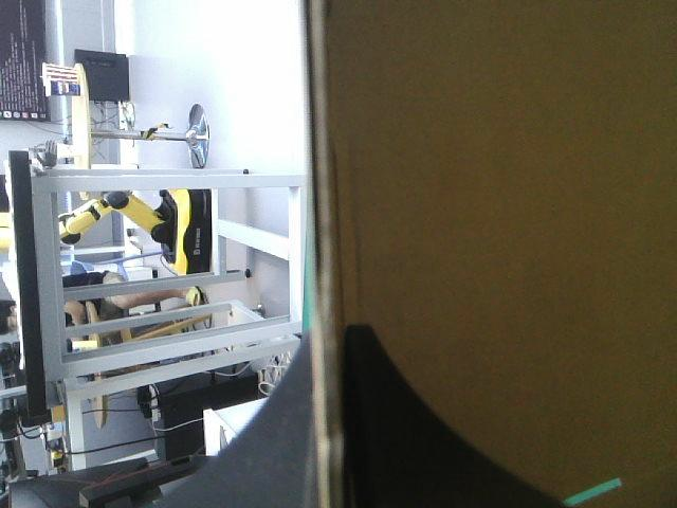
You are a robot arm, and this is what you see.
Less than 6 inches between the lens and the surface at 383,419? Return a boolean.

true

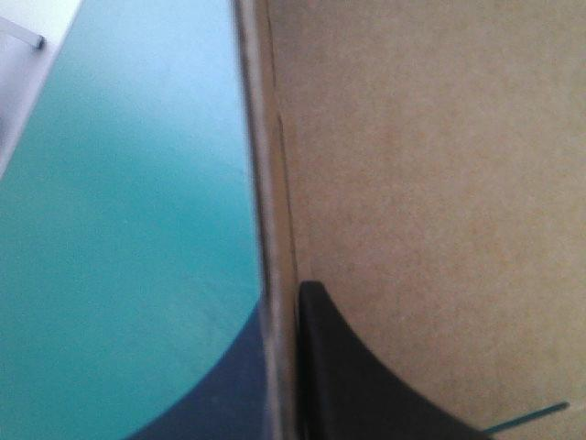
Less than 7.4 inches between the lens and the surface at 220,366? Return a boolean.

true

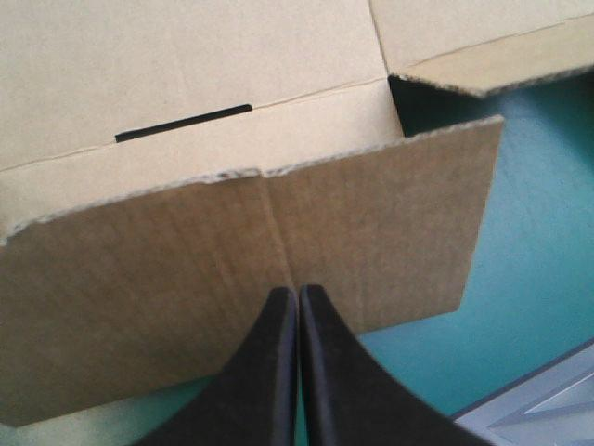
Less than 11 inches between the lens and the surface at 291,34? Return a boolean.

true

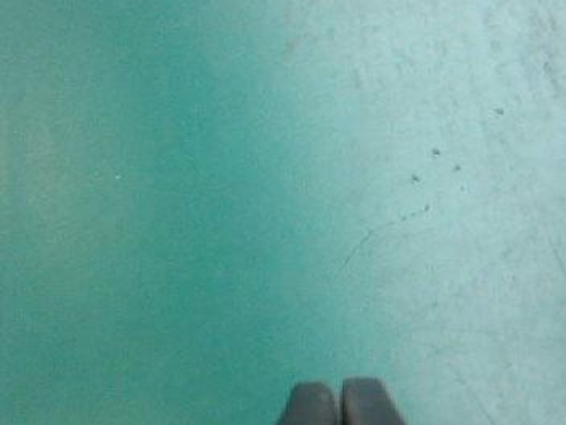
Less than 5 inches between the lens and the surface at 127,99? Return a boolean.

false

